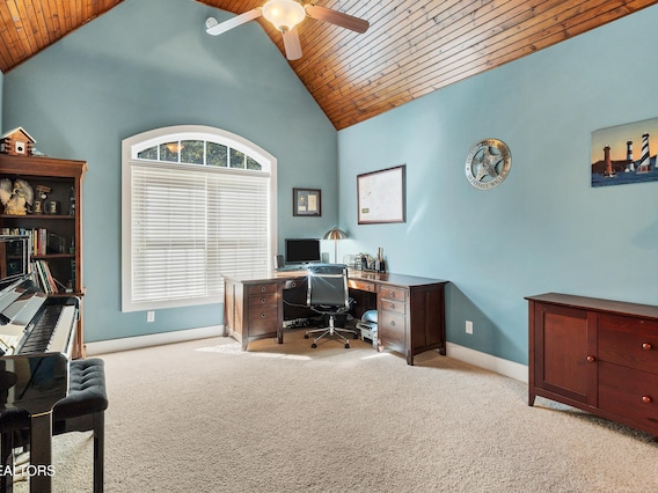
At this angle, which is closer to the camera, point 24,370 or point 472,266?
point 24,370

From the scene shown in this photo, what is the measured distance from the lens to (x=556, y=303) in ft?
8.24

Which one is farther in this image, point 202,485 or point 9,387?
point 202,485

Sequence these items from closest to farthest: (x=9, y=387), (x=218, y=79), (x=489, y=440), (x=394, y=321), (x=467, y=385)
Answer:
1. (x=9, y=387)
2. (x=489, y=440)
3. (x=467, y=385)
4. (x=394, y=321)
5. (x=218, y=79)

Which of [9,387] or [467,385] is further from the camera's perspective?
[467,385]

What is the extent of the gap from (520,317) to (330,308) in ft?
6.51

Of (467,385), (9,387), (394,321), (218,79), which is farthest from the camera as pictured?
(218,79)

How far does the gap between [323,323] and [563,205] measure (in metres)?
3.24

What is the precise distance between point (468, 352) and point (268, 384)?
1.97m

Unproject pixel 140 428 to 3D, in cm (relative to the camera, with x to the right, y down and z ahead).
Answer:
(-123, 119, 235)

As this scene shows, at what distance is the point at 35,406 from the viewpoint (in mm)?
1391

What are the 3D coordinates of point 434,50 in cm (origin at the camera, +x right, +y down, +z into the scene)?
(101, -187, 348)

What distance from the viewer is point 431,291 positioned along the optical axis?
12.2ft

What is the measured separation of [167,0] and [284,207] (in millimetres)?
2705

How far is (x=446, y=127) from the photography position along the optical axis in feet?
12.4

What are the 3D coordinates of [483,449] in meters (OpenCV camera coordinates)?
(0.90, 1.19, 2.14)

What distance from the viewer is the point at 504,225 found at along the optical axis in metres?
3.29

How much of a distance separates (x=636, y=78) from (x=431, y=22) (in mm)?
1641

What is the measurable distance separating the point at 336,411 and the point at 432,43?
10.9ft

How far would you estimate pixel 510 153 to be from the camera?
3239mm

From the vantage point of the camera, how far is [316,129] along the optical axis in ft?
17.1

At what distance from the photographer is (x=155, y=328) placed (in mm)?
4124

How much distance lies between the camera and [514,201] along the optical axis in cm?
321
